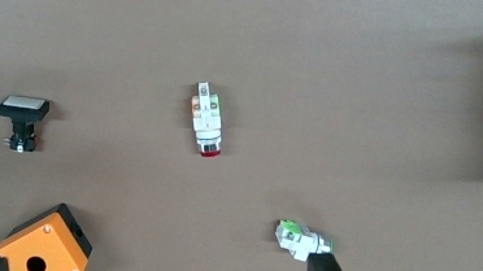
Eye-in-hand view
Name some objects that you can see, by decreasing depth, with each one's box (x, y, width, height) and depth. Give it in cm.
- white electrical connector: [275, 220, 59, 42]; 56.8 cm
- white electrical connector: [192, 82, 30, 75]; 55.4 cm

